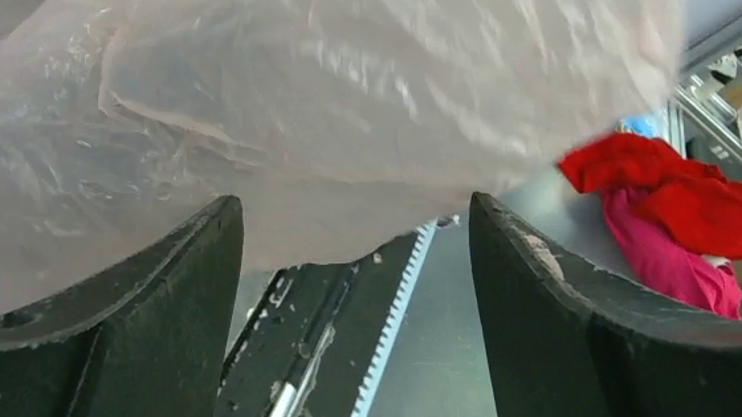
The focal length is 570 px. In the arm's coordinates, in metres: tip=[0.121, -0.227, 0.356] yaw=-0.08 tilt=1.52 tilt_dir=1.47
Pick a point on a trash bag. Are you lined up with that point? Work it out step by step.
Trash bag: at (349, 76)
Where the gripper would land if it went straight down: (97, 415)
Gap right in the picture ≈ -0.017 m, ignoring height (the point only appears right of the landing spot because of the viewpoint)
Gap up in the picture ≈ 0.016 m
Picture right, in the arm's axes = (cos(yaw), sin(yaw)) = (cos(-0.08), sin(-0.08)) = (0.997, -0.080)
Picture up, in the arm's axes = (-sin(yaw), cos(yaw)) = (0.080, 0.997)
Move = gap right * picture right + gap up * picture up = -0.017 * (0.997, -0.080) + 0.016 * (0.080, 0.997) = (-0.016, 0.017) m
New position = tip + move = (0.121, -0.227) + (-0.016, 0.017) = (0.105, -0.210) m
Length of the move = sqrt((-0.016)^2 + 0.017^2) = 0.023 m
Lined up (within 0.02 m)? 0.023 >= 0.02, so no
